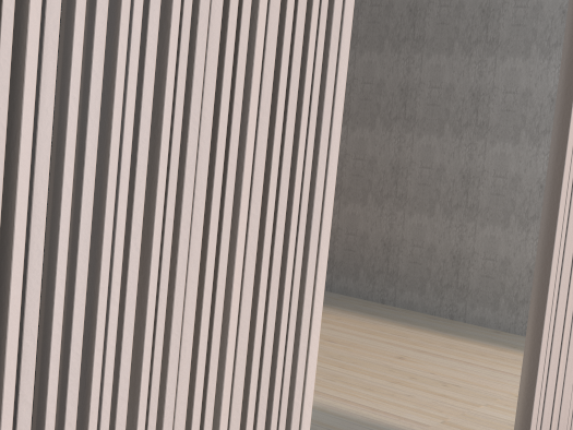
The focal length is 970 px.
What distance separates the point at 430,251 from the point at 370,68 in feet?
4.13

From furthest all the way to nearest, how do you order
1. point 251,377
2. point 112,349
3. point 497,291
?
1. point 497,291
2. point 251,377
3. point 112,349

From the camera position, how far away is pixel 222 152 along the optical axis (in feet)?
4.16

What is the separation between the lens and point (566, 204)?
227 centimetres

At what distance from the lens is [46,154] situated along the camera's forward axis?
1038 mm

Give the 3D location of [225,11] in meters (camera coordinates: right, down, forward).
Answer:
(-0.08, -0.26, 1.26)

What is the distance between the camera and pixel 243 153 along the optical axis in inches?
51.6

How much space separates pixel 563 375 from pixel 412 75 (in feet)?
13.0

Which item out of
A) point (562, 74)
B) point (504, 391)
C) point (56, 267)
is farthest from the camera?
point (504, 391)

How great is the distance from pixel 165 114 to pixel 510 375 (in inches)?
153

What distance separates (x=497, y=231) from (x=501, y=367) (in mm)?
1144

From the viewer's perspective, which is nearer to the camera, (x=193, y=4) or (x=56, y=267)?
(x=56, y=267)

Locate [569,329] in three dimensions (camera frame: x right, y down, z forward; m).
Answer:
(0.69, 0.28, 2.39)

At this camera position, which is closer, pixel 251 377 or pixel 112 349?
pixel 112 349

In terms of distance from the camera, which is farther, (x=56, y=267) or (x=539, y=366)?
(x=539, y=366)

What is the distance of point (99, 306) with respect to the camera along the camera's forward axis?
113cm

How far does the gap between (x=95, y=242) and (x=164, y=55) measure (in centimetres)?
24

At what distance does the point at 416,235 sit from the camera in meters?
6.14

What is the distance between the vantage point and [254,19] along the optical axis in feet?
4.25

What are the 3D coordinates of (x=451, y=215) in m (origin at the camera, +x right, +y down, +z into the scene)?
(1.02, 0.00, 5.99)

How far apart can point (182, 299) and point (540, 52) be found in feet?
15.7

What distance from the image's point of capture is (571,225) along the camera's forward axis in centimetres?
230

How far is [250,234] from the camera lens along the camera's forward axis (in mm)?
1345
